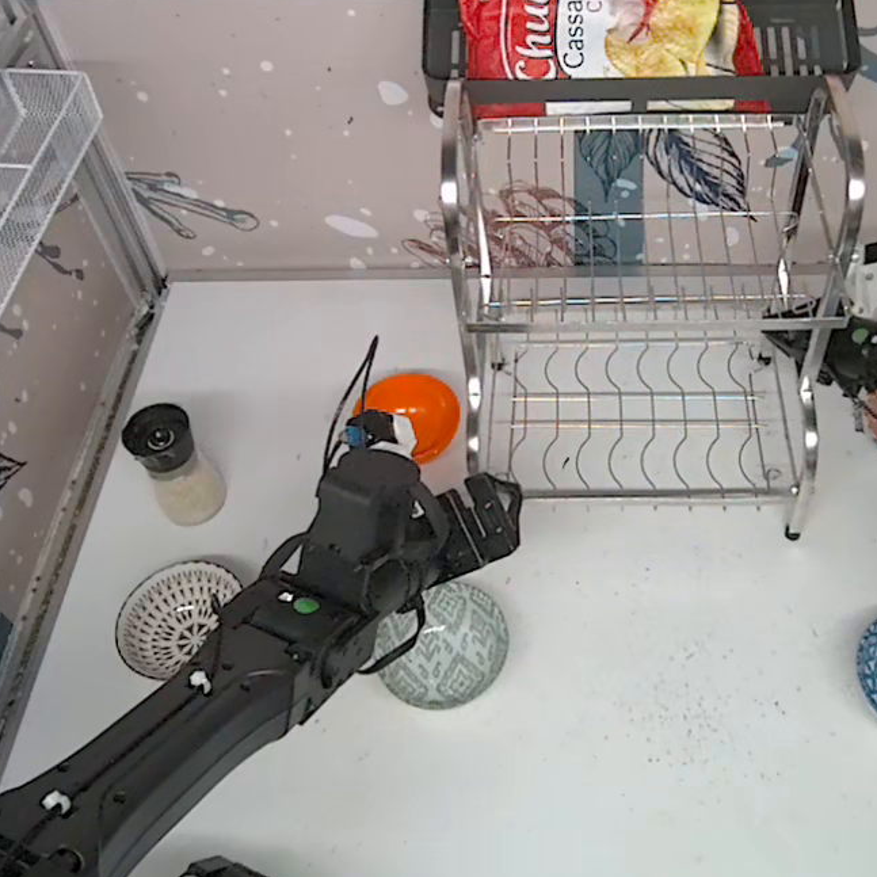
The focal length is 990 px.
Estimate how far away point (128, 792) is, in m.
0.470
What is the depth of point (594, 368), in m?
1.080
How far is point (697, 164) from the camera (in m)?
1.197
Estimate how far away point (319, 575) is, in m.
0.659
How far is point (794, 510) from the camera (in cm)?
97.6
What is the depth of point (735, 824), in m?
0.831
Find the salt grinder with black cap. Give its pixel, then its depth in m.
(161, 437), 0.948 m
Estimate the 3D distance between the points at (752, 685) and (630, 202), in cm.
59.9
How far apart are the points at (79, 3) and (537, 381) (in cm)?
61.5
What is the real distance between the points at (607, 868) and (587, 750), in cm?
9.6
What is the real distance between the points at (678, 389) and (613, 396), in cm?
7.2
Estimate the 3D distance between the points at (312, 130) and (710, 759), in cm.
79.5
